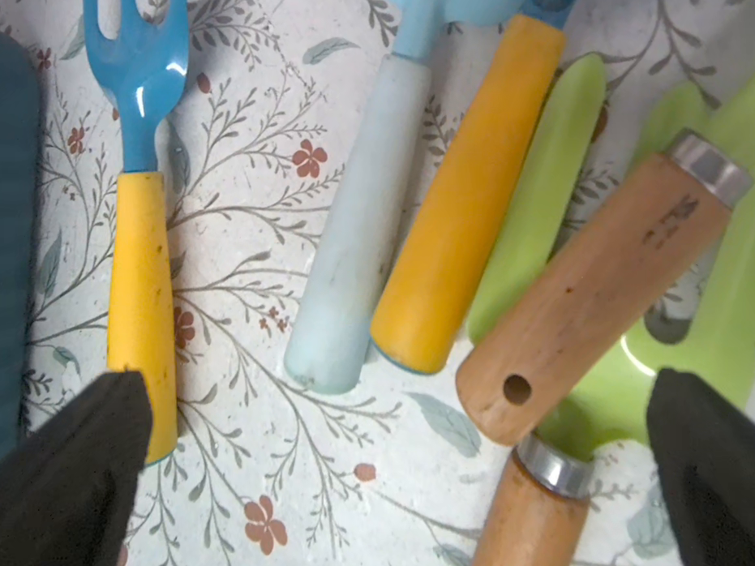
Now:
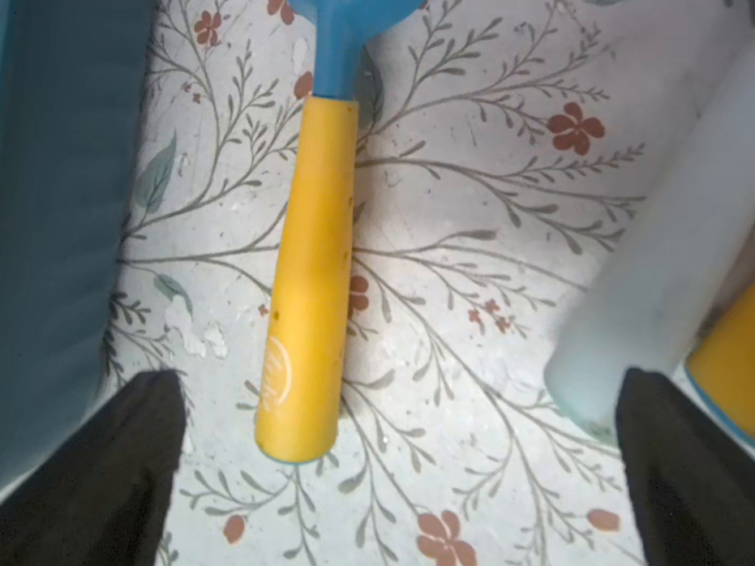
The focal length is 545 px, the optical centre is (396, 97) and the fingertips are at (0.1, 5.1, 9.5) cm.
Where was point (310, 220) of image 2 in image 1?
[126, 269]
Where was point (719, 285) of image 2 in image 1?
[382, 252]
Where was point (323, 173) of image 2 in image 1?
[132, 230]
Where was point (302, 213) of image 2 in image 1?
[120, 266]
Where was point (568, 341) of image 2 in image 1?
[300, 323]
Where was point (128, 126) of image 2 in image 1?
[22, 230]
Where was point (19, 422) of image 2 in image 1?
out of view
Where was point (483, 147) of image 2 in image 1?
[255, 187]
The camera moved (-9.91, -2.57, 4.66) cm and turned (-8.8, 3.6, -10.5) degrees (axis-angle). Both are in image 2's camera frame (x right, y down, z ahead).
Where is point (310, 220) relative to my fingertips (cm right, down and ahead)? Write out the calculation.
Same point in image 1: (126, 269)
Lens distortion: small
Corrected for the turn = (126, 269) rotated by (8.8, -3.6, 10.5) degrees = (71, 131)
Parallax in x = 71 - 310 = -239 px
Pixels from centre = 71 - 396 = -325 px
Depth = (focal length * move right - pixels from centre * move ahead) / parallax = (545 * (-9.91) - (-325) * 4.66) / (-239) = (-5400.95 - (-1514.5)) / (-239) = -3886.45 / (-239) = 16.3 cm
Right of the camera ~ -2.6 cm
Down from the camera ~ 3.4 cm
From the fingertips = (right, down, depth) - fingertips = (-2.6, 3.4, 16.3) - (0.1, 5.1, 9.5) = (-2.7, -1.7, 6.8) cm
Is that point where the fingertips would close? no
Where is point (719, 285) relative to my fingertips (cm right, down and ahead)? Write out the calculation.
Same point in image 1: (382, 252)
Lens distortion: small
Corrected for the turn = (382, 252) rotated by (8.8, -3.6, 10.5) degrees = (329, 158)
Parallax in x = 329 - 719 = -390 px
Pixels from centre = 329 - 396 = -67 px
Depth = (focal length * move right - pixels from centre * move ahead) / parallax = (545 * (-9.91) - (-67) * 4.66) / (-390) = (-5400.95 - (-312.22)) / (-390) = -5088.73 / (-390) = 13.0 cm
Right of the camera ~ 7.7 cm
Down from the camera ~ 4.2 cm
From the fingertips = (right, down, depth) - fingertips = (7.7, 4.2, 13.0) - (0.1, 5.1, 9.5) = (7.6, -0.9, 3.5) cm
Is that point where the fingertips would close? no
